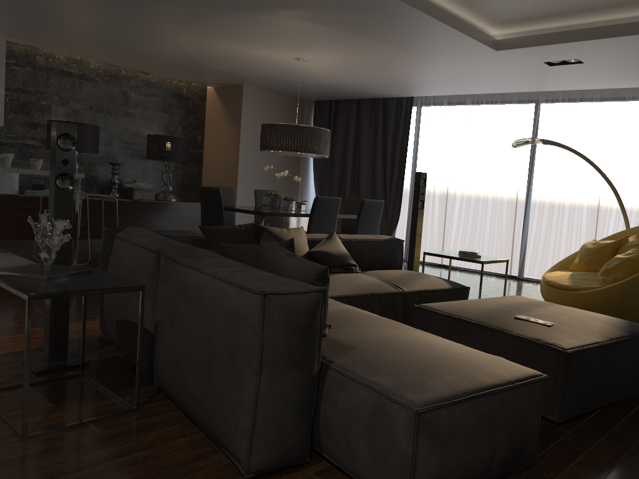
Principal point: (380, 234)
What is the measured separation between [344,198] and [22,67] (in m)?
4.75

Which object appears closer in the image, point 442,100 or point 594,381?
point 594,381

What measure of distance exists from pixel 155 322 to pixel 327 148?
397 cm

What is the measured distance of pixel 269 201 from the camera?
614cm

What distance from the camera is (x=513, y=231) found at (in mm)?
7716

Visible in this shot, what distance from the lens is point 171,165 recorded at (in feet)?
27.9

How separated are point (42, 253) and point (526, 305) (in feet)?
8.40

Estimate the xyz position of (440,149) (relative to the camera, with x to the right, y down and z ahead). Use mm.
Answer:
(919, -1278, 8345)

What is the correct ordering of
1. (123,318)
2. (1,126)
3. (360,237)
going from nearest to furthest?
(123,318)
(360,237)
(1,126)

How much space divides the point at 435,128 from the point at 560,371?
621cm

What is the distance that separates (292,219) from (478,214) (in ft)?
9.67

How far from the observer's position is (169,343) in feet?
7.78

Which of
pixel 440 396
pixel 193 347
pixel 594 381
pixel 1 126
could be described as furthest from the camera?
pixel 1 126

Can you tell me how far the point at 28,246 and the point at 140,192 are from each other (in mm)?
1620

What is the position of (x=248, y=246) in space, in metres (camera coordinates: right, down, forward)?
(-0.65, 0.06, 2.70)

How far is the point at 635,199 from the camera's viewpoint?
22.3 ft

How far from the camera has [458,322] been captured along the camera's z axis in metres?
3.08

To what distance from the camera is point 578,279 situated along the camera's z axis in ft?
16.1

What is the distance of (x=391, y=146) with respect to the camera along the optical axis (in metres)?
8.62

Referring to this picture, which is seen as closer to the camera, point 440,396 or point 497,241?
point 440,396

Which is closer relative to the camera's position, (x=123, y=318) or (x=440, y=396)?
(x=440, y=396)

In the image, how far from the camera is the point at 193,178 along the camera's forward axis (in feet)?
29.0

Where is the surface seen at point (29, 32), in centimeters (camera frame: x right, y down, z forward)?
(-387, -223, 606)
